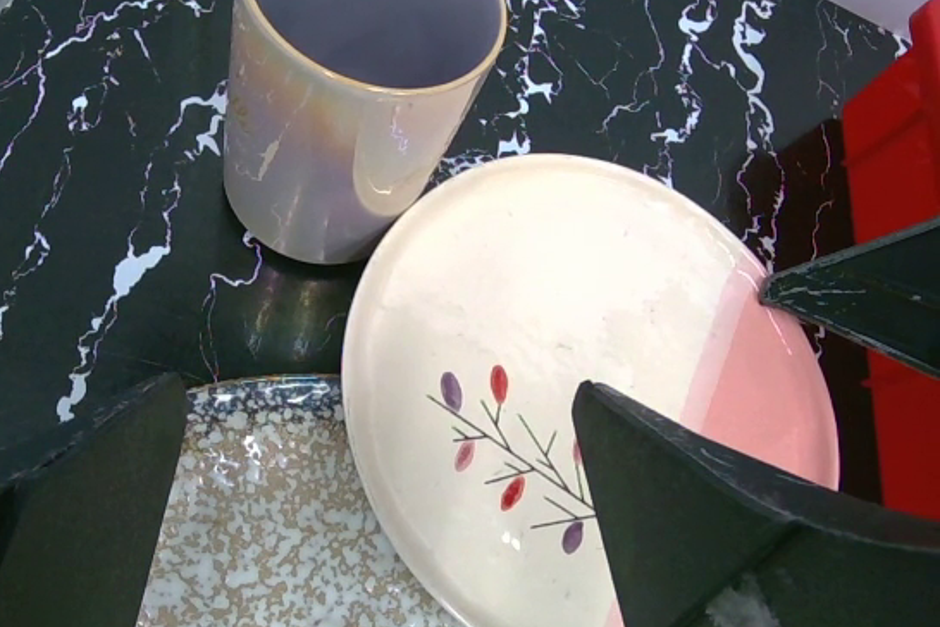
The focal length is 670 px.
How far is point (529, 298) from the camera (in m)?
0.284
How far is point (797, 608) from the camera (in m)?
0.069
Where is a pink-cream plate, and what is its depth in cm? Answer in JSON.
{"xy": [544, 274], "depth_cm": 29.0}
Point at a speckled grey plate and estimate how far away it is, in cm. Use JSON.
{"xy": [283, 607], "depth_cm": 22.9}
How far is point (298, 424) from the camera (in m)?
0.249
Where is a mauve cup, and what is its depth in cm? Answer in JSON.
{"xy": [372, 16], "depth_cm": 24.9}
